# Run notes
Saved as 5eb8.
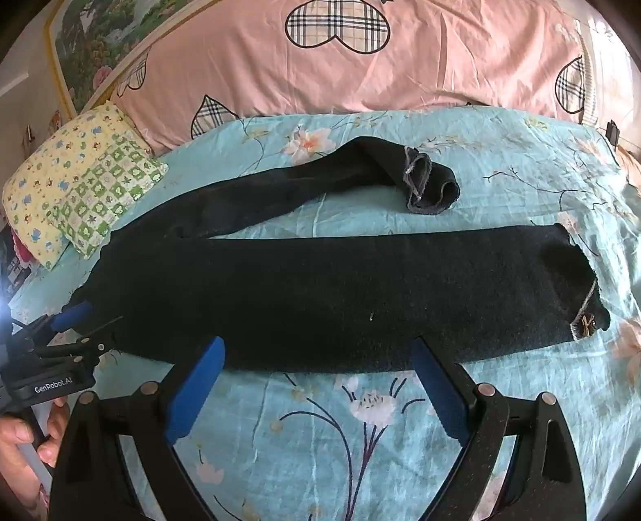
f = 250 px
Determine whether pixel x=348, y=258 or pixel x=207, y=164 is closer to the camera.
pixel x=348, y=258
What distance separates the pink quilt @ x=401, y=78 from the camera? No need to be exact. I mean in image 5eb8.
38 cm
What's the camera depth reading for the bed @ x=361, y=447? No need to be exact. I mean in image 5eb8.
10 cm
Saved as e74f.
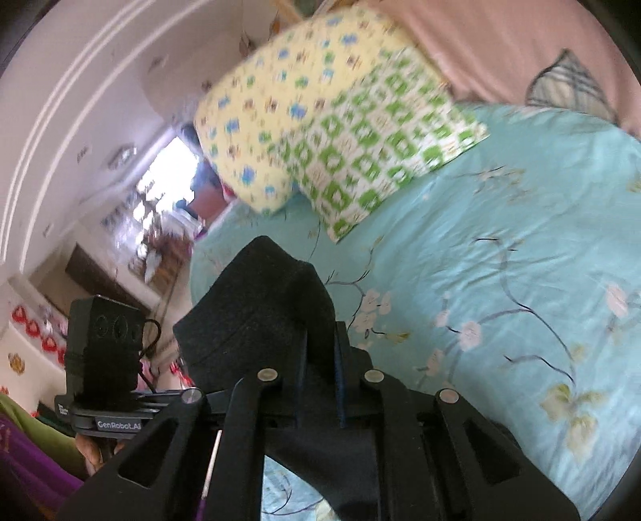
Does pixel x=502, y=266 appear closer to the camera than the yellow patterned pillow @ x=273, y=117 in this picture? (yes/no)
yes
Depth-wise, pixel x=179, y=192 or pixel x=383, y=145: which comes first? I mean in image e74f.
pixel x=383, y=145
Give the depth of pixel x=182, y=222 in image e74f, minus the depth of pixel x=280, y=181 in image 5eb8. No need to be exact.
342 cm
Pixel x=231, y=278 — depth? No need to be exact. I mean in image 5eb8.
21 cm
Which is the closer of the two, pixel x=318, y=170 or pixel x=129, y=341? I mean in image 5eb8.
pixel x=129, y=341
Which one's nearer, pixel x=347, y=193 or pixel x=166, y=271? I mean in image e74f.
pixel x=347, y=193
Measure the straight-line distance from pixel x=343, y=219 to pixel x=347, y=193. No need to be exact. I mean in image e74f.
4 cm
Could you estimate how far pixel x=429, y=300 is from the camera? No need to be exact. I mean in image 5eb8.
15 cm
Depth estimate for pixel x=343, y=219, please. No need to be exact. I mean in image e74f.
40 cm
